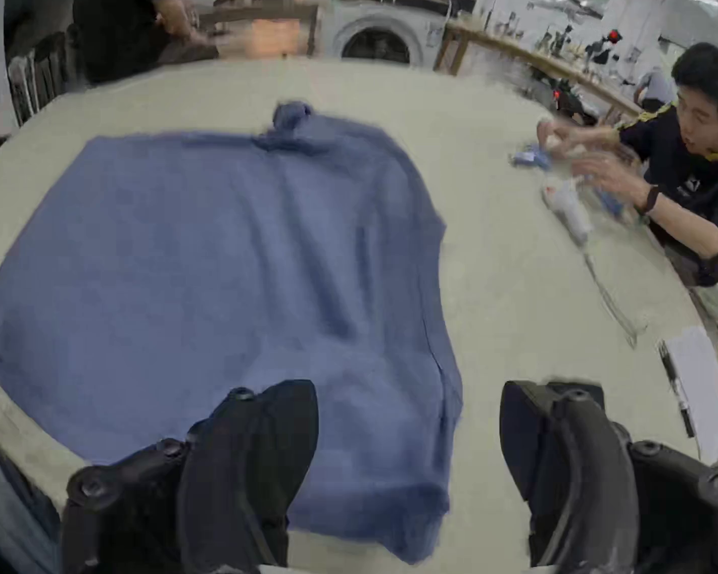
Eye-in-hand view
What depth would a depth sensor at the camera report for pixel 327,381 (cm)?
22.4
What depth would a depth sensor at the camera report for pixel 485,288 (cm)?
28.1
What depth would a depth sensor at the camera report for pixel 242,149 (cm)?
37.9
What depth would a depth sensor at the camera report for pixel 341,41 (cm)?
105.3
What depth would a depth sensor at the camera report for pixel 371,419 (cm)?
20.7
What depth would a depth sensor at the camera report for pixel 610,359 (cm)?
23.0
